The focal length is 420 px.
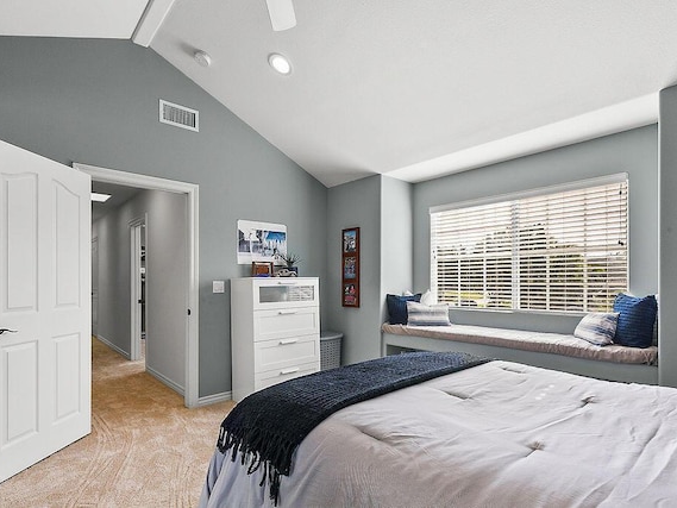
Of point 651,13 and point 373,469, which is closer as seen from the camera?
point 373,469

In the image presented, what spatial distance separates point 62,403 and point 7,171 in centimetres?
155

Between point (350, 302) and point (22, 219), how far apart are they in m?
3.05

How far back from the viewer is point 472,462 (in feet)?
3.79

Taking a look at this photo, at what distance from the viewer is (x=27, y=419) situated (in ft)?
8.23

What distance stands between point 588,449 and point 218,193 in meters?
3.43

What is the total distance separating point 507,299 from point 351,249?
166 centimetres

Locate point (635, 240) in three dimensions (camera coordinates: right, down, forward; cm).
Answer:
(226, -10, 325)

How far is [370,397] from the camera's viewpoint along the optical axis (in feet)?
5.47

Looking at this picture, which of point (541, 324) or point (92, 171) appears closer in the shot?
point (92, 171)

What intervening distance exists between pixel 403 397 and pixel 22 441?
7.73ft

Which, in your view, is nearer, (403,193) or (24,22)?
(24,22)

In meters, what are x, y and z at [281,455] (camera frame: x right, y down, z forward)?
(-0.20, 0.69, 1.43)

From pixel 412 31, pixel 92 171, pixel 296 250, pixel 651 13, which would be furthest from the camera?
pixel 296 250

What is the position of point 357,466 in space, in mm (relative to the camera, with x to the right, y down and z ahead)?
(56, 644, 1267)

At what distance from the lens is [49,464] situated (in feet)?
8.35

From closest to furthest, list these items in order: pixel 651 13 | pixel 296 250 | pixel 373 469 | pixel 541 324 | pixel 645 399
pixel 373 469 → pixel 645 399 → pixel 651 13 → pixel 541 324 → pixel 296 250

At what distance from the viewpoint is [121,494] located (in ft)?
7.22

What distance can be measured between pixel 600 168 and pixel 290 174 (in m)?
2.84

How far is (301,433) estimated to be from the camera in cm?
144

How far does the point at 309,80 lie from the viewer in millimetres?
3272

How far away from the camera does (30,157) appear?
257cm

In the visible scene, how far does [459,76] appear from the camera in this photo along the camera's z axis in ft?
9.46
